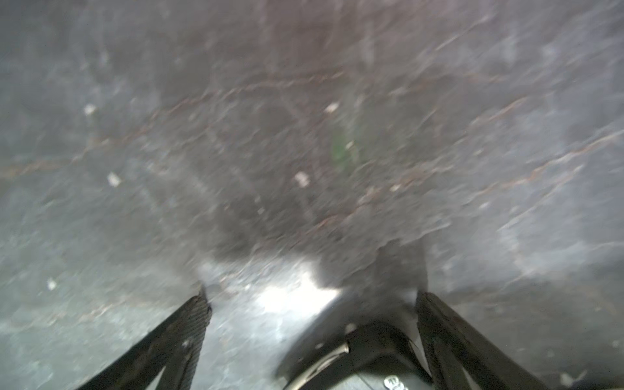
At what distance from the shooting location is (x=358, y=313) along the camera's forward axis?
3.63 inches

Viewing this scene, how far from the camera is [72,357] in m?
0.101

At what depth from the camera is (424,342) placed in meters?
0.088

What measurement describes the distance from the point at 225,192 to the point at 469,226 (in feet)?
0.303

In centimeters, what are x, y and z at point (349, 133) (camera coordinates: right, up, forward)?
(1.3, 1.7, 7.5)

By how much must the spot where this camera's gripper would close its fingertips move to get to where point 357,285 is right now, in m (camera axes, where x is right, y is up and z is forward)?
(0.019, 0.013, -0.006)

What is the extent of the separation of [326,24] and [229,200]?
2.51 inches

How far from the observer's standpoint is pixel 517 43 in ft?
0.222

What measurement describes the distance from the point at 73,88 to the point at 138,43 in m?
0.028

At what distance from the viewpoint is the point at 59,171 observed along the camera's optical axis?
0.080 meters

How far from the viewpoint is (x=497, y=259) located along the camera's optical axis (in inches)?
3.36

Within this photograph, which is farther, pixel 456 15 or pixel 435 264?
pixel 435 264

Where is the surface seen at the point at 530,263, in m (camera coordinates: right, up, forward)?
(0.086, -0.028, 0.086)

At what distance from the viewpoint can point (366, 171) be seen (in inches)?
3.06

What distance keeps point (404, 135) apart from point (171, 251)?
9.7 cm

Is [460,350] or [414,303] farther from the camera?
[414,303]

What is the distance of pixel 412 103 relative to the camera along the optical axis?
0.072 meters

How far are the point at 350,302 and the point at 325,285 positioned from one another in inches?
0.52

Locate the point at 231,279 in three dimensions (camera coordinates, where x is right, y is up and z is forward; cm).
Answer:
(-3.3, -3.5, 8.9)

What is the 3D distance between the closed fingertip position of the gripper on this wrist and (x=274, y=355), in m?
0.027

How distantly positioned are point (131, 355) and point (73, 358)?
7.2cm

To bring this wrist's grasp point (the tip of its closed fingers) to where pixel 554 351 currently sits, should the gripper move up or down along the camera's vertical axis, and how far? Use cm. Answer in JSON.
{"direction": "down", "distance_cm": 1.7}

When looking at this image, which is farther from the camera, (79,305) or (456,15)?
(79,305)

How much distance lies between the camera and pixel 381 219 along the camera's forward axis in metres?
0.082

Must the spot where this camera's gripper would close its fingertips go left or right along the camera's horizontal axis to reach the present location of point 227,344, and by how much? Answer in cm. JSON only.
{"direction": "left", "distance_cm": 3.7}
